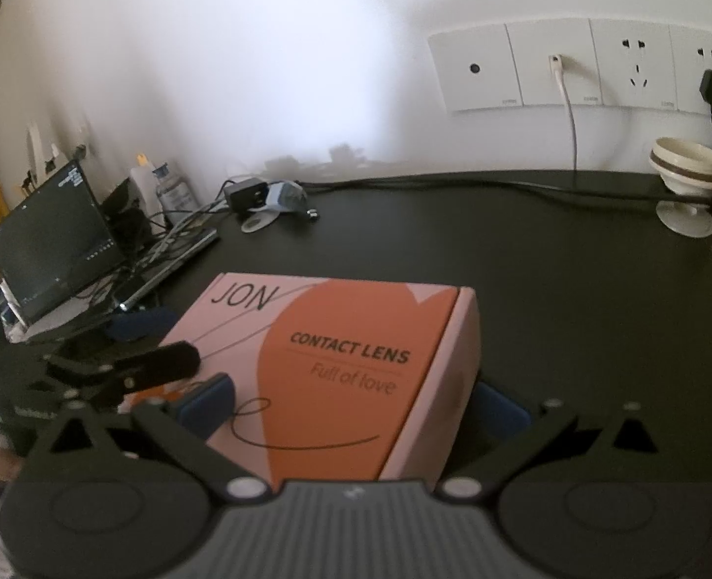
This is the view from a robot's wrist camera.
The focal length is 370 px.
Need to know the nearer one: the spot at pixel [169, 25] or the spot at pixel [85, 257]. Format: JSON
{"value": "spot at pixel [169, 25]"}
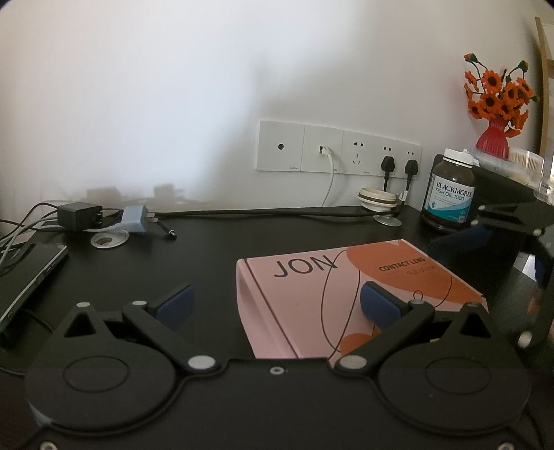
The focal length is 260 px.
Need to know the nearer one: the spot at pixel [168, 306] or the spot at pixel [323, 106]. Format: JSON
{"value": "spot at pixel [168, 306]"}
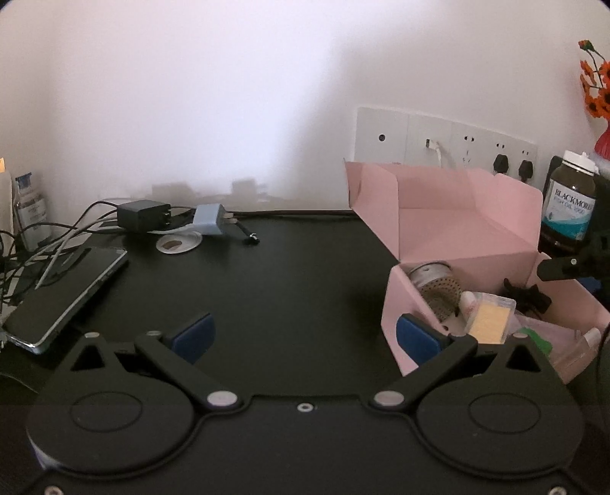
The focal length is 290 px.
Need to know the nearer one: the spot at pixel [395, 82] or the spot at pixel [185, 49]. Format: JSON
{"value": "spot at pixel [185, 49]"}
